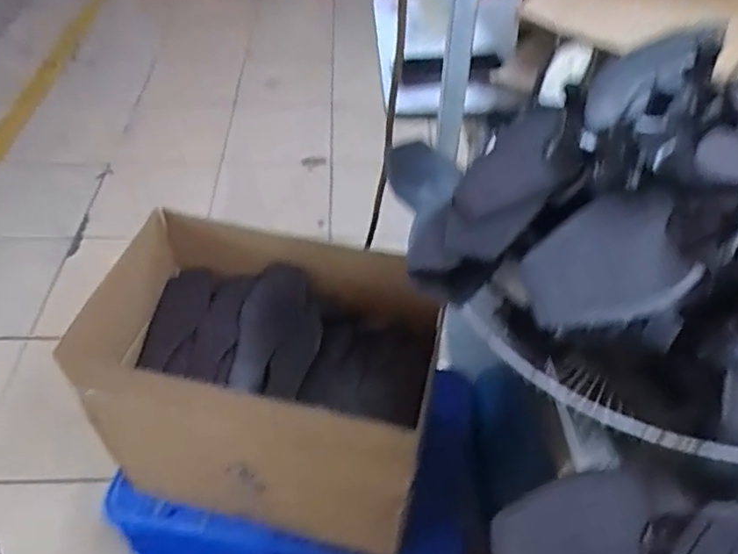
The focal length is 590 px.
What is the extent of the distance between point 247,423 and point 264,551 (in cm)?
34.6

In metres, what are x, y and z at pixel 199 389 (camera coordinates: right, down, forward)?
(-0.198, 0.131, 0.681)

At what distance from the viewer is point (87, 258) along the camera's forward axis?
1.807m

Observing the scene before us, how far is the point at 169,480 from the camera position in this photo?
0.877 metres

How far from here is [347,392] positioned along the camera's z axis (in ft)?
2.894

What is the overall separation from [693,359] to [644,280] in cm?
9.2

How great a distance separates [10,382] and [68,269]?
400mm

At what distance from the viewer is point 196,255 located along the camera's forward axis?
91.8 centimetres

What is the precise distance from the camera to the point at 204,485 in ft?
2.805

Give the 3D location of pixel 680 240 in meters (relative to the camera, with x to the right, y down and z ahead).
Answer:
(0.217, -0.026, 0.413)

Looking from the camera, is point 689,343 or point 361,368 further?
point 361,368

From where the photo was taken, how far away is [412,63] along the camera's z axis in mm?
864

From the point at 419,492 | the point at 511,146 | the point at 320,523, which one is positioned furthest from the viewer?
the point at 419,492

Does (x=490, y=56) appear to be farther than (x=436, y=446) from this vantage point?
No

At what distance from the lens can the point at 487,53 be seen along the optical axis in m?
0.902

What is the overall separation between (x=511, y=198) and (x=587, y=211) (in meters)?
0.077

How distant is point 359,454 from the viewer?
2.219 ft

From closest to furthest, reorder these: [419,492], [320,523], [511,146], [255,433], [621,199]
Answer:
[621,199] → [511,146] → [255,433] → [320,523] → [419,492]

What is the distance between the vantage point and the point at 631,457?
17.95 inches

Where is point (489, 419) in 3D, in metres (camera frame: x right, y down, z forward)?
(0.221, 0.262, 1.083)

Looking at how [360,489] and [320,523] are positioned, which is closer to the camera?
[360,489]

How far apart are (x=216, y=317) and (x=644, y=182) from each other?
62.2 centimetres

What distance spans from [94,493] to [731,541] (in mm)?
1209
